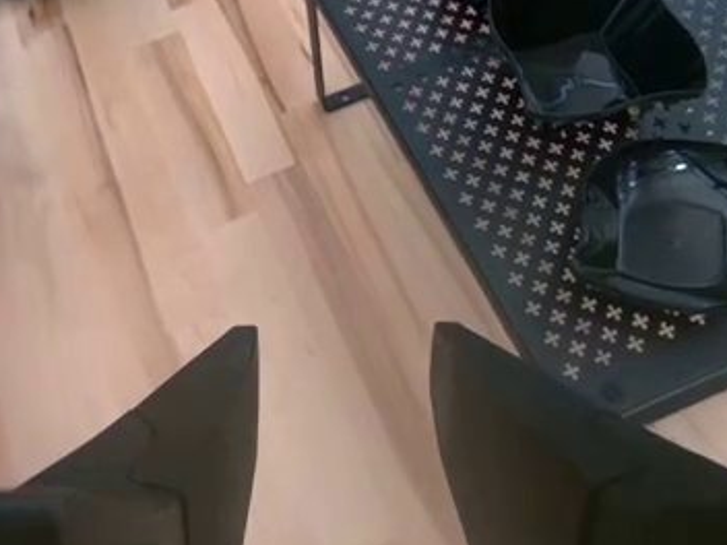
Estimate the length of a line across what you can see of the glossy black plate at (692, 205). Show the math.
Real size ≈ 7.6 cm
Edges: (680, 308), (708, 143)
Apparent size = √((708 − 680)² + (308 − 143)²) = 167 px
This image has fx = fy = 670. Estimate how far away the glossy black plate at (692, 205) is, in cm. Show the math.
Depth = focal length × real size / apparent size = 670 × 7.6 / 167 = 30.5 cm
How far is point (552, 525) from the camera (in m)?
0.07
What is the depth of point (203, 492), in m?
0.06
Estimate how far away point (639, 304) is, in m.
0.29
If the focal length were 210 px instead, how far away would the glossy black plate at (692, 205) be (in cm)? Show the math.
Depth = focal length × real size / apparent size = 210 × 7.6 / 167 = 9.6 cm
